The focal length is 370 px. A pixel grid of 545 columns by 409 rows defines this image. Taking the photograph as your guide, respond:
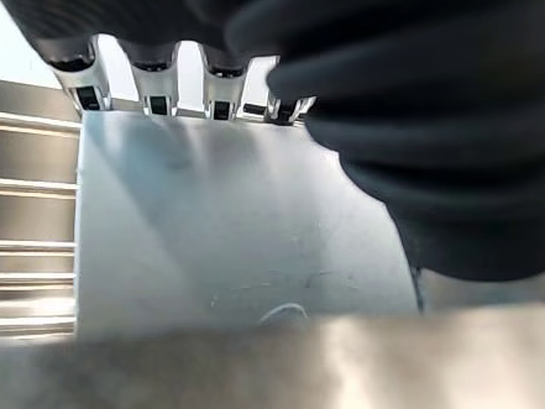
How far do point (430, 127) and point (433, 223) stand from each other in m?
0.019

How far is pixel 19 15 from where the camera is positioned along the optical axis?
0.060 m

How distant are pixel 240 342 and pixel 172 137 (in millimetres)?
48

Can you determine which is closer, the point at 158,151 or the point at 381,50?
the point at 381,50

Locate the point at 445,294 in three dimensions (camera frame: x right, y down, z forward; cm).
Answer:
(3.6, 1.9, 8.0)

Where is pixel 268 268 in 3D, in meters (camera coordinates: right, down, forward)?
(-0.001, 0.013, 0.077)

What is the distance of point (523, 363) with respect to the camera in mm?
80

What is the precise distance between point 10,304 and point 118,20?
11.6 cm

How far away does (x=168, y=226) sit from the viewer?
0.073 meters

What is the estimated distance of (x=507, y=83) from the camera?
47 mm

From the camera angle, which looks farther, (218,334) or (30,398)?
(218,334)

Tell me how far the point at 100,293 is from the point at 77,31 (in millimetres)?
45

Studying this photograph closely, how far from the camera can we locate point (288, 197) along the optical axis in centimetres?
8.4

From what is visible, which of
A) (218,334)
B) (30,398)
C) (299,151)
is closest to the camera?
(30,398)

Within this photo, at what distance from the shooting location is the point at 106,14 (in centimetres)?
5.9

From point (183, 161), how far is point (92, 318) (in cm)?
3.7

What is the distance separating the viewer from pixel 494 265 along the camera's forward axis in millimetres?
72

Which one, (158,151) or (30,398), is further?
(158,151)

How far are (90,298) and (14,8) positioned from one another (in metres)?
0.049

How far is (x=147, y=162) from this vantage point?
80 millimetres

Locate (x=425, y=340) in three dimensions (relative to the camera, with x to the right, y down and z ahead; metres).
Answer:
(0.029, 0.026, 0.073)

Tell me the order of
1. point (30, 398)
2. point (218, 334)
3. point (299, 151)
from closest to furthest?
point (30, 398), point (218, 334), point (299, 151)

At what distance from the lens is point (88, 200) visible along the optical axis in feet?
0.232
